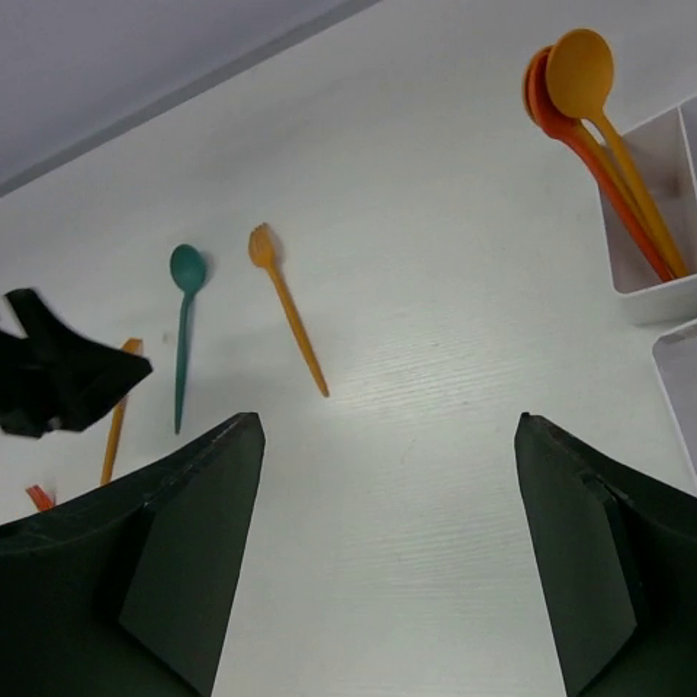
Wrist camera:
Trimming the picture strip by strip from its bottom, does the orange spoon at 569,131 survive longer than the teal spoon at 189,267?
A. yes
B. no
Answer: A.
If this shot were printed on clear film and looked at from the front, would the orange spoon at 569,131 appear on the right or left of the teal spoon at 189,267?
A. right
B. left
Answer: A.
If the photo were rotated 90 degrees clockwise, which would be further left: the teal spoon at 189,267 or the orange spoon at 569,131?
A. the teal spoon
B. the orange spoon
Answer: A.
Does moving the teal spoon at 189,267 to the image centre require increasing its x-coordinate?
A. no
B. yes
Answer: B.
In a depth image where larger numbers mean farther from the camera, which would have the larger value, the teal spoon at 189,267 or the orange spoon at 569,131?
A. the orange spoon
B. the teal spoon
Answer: B.
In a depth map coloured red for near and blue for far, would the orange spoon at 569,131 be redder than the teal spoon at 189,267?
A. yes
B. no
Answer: A.
